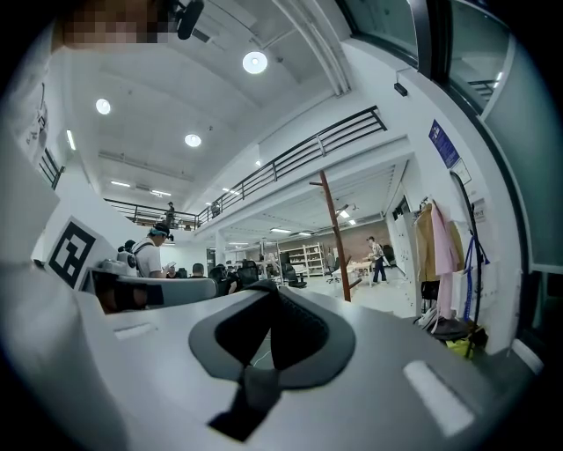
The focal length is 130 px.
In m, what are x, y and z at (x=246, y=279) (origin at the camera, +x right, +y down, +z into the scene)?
(-0.722, 1.210, 2.685)

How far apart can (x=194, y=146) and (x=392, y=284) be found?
8.52m

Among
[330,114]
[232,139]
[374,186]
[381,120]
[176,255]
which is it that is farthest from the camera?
[176,255]

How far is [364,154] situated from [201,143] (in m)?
5.44

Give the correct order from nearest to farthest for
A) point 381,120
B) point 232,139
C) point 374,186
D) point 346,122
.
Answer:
1. point 381,120
2. point 346,122
3. point 374,186
4. point 232,139

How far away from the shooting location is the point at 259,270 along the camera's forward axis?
10.121 feet

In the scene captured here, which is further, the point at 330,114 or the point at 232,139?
the point at 232,139

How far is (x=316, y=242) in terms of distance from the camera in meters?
6.40

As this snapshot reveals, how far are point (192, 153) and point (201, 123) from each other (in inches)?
58.57

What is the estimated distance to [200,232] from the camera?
5365mm

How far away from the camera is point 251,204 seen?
3.40 meters

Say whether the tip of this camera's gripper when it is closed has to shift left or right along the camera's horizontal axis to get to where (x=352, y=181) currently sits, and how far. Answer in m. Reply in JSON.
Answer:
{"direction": "right", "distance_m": 1.690}

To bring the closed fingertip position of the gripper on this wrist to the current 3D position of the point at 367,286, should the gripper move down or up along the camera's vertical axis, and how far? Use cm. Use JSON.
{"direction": "down", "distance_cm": 205.1}

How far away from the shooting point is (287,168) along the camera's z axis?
310.1 cm

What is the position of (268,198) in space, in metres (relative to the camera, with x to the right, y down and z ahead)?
(-0.272, -0.579, 3.070)

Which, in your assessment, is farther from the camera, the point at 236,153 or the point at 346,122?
the point at 236,153

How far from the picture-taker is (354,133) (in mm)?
2162

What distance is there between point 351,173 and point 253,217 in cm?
267.6

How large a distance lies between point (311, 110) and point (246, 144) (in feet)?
7.60

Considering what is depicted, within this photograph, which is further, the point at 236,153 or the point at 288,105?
the point at 236,153

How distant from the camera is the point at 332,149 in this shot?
2.43m

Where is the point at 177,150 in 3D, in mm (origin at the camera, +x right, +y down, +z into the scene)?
(-4167, -2959, 4175)

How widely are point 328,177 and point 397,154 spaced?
1216 millimetres

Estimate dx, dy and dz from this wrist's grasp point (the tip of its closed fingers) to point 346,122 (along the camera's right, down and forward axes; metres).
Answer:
(1.405, -2.188, 2.153)

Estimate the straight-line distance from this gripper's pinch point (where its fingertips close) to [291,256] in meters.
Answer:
6.16

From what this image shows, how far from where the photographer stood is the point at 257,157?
14.916 ft

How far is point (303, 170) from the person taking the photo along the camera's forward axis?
248.6 cm
